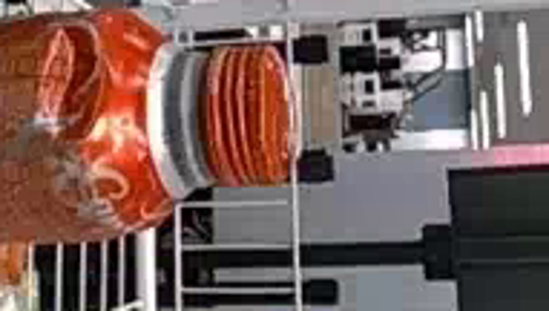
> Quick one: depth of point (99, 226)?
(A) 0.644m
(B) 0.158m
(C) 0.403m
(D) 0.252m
(B) 0.158m
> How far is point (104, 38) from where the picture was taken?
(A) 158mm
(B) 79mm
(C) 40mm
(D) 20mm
(A) 158mm
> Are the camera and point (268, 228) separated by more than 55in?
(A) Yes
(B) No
(A) Yes
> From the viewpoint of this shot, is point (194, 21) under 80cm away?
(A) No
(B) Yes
(B) Yes
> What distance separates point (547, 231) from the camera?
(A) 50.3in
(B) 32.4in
(A) 50.3in
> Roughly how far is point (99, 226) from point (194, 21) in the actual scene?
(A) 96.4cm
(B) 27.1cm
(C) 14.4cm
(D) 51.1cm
(B) 27.1cm
